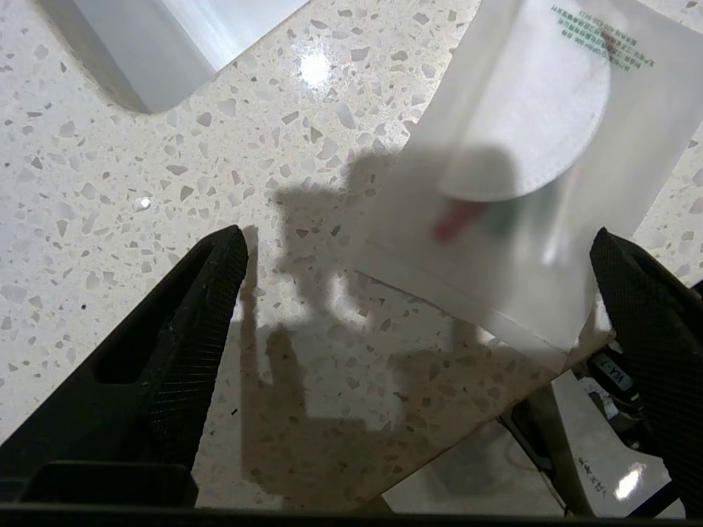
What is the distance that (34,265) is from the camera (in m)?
0.149

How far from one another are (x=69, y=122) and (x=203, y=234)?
51 millimetres

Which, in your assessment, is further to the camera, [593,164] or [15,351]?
[15,351]

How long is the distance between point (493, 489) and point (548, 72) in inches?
42.65

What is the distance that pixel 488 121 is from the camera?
0.130 metres

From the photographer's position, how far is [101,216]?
14.6 centimetres

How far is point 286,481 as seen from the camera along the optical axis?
147 millimetres

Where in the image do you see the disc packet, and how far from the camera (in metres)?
(535, 168), 0.129 metres

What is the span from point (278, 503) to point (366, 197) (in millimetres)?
98

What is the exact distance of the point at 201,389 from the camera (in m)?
0.105

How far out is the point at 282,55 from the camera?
5.36 inches

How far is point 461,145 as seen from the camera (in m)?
0.132

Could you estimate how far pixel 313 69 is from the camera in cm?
13.5

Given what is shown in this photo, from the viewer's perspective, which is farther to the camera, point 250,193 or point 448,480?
point 448,480

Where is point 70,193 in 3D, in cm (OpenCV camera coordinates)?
(-8.3, -2.1, 14.6)

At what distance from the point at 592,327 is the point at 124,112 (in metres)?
0.149

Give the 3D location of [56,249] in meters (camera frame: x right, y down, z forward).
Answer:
(-0.088, -0.004, 0.148)

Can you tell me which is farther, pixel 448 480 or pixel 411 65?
pixel 448 480
